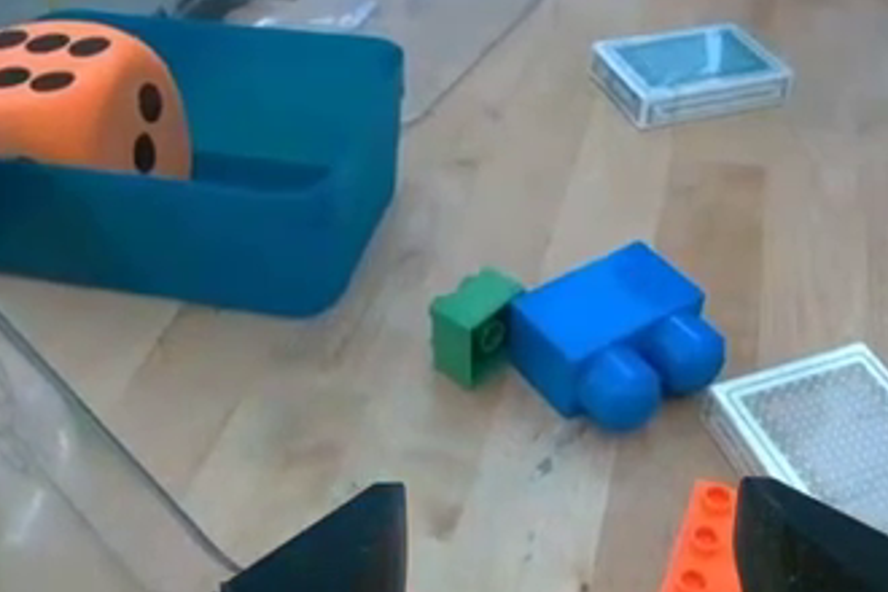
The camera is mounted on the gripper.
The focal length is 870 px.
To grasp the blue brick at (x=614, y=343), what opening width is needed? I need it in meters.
0.071 m.

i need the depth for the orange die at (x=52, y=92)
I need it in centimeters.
32.9 cm.

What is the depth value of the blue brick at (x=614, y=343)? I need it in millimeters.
307 mm.

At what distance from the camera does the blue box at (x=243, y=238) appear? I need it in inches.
12.9 in.

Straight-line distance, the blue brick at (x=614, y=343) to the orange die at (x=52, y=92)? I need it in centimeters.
23.2 cm.

